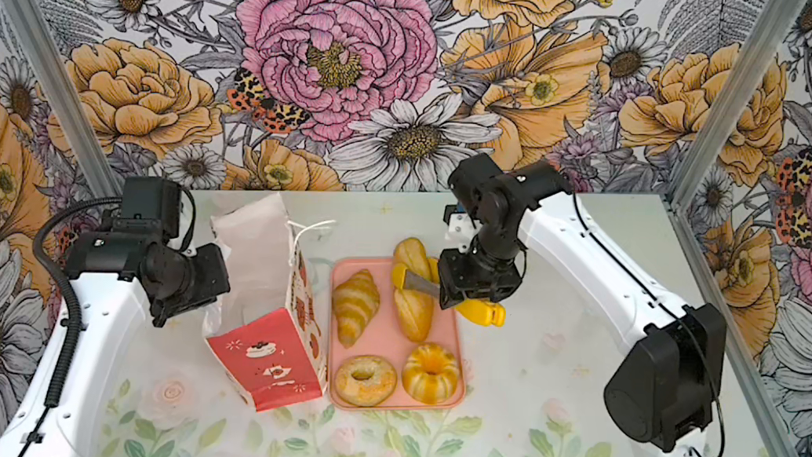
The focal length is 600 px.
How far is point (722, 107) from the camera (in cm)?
108.8
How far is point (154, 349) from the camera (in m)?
0.996
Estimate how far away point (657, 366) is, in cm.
52.0
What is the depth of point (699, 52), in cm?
103.1
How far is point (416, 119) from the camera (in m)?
1.130
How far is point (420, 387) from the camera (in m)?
0.924
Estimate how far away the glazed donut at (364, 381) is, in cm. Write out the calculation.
True size ≈ 9.7 cm
Edges: (333, 381), (395, 381)
Size in pixels = 395 - 333 = 62 px
Distance from the camera = focal length · true size / size in pixels = 600 · 9.7 / 62 = 93.9 cm
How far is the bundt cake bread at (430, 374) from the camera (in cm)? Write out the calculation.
True size ≈ 10.0 cm
Edges: (430, 341), (430, 406)
Size in pixels = 406 - 341 = 65 px
Distance from the camera = focal length · true size / size in pixels = 600 · 10.0 / 65 = 92.3 cm
